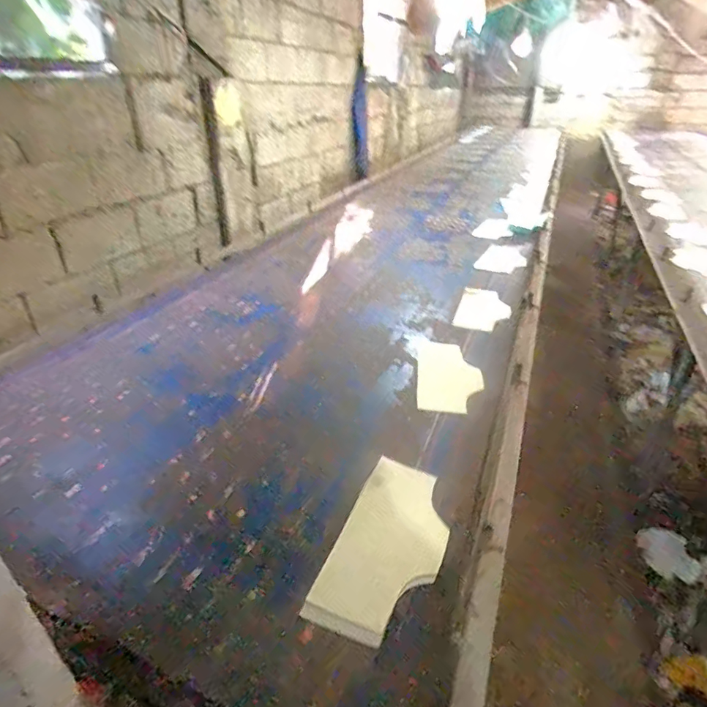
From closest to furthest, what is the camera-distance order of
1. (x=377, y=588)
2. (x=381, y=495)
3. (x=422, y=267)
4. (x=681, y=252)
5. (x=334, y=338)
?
(x=377, y=588)
(x=381, y=495)
(x=334, y=338)
(x=422, y=267)
(x=681, y=252)

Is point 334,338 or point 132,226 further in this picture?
point 132,226

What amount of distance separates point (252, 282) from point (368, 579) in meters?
1.299

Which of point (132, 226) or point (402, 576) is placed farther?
point (132, 226)

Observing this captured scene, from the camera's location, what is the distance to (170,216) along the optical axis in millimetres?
2469

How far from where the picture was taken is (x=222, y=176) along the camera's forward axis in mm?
2697

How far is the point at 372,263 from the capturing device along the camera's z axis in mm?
2010

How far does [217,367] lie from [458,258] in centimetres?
127.9

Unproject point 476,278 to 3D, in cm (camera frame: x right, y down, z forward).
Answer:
(51.3, -31.4, 190.0)

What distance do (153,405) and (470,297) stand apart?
3.800ft

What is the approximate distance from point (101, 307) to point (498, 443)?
5.894 feet

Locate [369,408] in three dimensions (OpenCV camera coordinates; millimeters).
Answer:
(38, 135, 1105)

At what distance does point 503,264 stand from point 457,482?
1.368 meters

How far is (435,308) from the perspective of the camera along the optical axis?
162.8 cm

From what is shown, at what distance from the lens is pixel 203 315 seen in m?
1.519

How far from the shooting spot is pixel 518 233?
256.8 cm

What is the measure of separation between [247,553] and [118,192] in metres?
2.069

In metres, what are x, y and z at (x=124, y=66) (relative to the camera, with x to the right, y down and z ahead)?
(-1.079, -1.356, 2.141)

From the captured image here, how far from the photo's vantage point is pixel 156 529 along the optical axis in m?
0.795

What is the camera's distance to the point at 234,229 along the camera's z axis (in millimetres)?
2591

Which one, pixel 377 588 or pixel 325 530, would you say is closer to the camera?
pixel 377 588

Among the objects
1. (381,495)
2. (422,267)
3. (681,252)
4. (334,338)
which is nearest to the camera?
(381,495)

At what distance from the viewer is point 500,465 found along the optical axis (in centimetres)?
90.4
